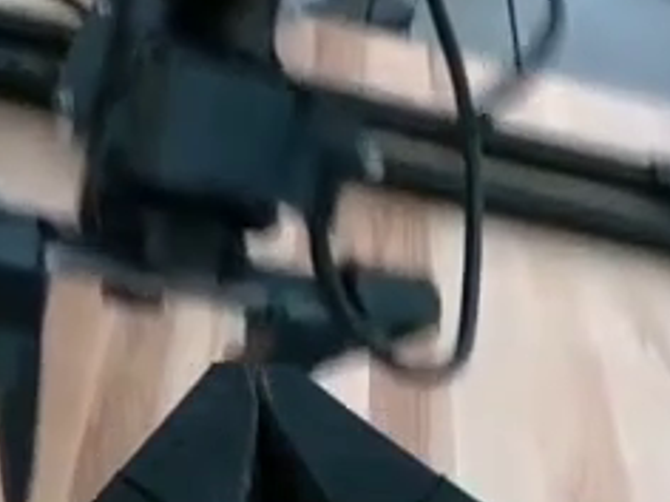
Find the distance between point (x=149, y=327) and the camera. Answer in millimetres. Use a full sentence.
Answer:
The camera is separated from point (x=149, y=327) by 457 millimetres.
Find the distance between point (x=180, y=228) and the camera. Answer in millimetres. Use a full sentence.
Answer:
The camera is separated from point (x=180, y=228) by 283 millimetres.
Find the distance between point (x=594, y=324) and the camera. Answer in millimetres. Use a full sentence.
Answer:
The camera is separated from point (x=594, y=324) by 564 millimetres.
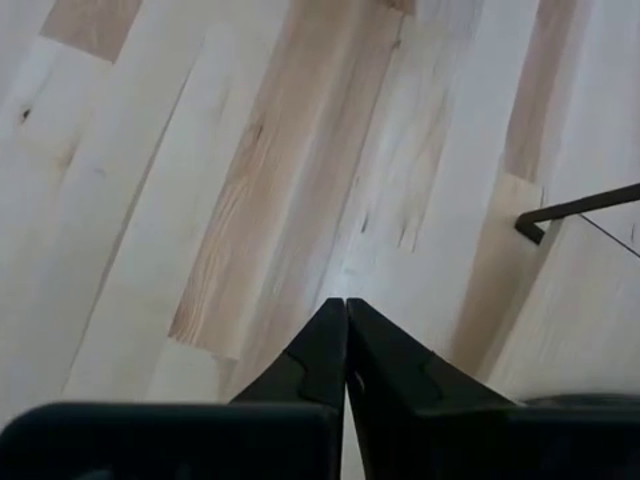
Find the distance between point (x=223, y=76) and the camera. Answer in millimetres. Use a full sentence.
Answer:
The camera is separated from point (x=223, y=76) by 275 millimetres.
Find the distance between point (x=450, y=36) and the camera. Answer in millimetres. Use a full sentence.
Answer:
The camera is separated from point (x=450, y=36) by 317 millimetres.
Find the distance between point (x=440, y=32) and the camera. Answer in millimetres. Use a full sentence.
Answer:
The camera is separated from point (x=440, y=32) by 316 millimetres.
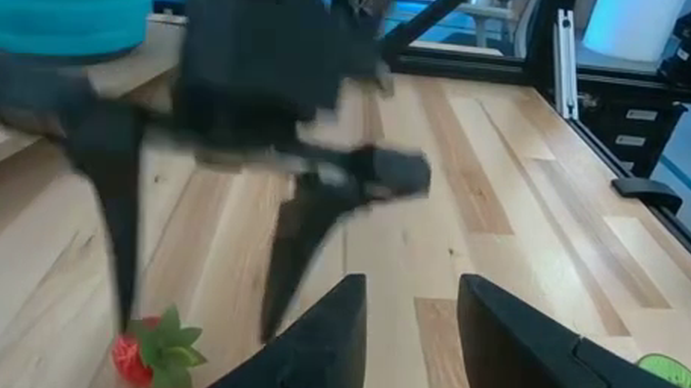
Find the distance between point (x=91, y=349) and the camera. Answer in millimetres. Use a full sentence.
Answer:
The camera is separated from point (x=91, y=349) by 254 millimetres.
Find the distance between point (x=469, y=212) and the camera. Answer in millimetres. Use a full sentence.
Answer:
The camera is separated from point (x=469, y=212) by 393 millimetres.
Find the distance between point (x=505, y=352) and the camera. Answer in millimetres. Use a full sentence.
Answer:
The camera is separated from point (x=505, y=352) by 76 millimetres.
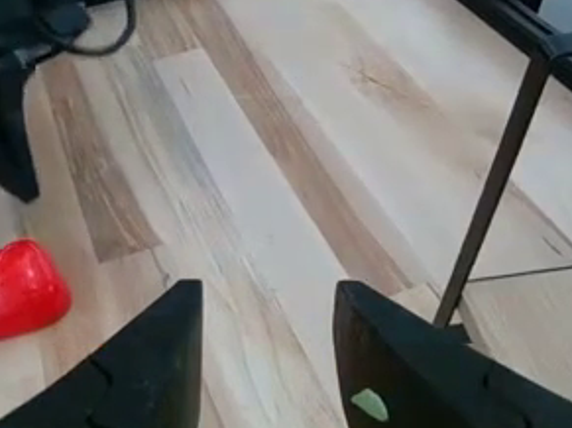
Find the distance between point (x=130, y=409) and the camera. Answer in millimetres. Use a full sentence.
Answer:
The camera is separated from point (x=130, y=409) by 62 millimetres.
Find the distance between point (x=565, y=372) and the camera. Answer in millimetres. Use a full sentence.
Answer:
The camera is separated from point (x=565, y=372) by 289 millimetres.
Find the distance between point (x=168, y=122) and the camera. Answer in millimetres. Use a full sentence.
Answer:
The camera is separated from point (x=168, y=122) by 458 millimetres.
